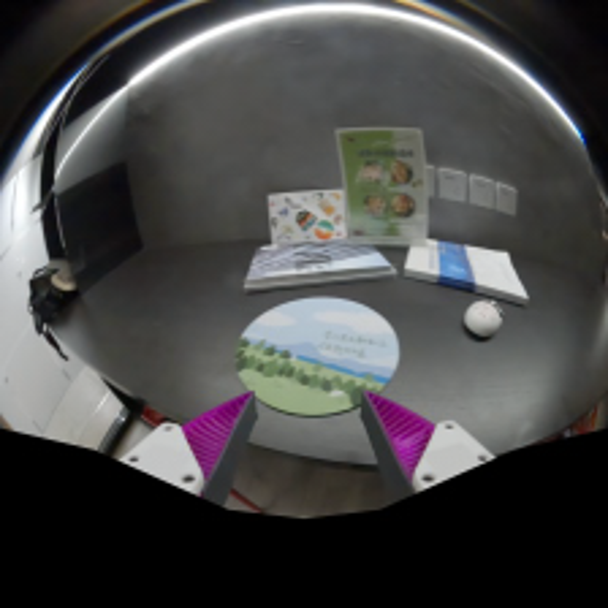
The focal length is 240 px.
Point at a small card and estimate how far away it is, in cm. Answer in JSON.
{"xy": [305, 215], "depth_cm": 63.4}
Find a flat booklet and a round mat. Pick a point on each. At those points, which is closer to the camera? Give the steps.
Flat booklet: at (316, 264), depth ≈ 50.9 cm
Round mat: at (324, 354), depth ≈ 29.5 cm
Depths: 29.5 < 50.9
Answer: round mat
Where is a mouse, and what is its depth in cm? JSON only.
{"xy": [484, 318], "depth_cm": 27.4}
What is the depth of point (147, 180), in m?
0.715
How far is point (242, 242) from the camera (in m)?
0.746
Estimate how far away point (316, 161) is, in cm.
58.0
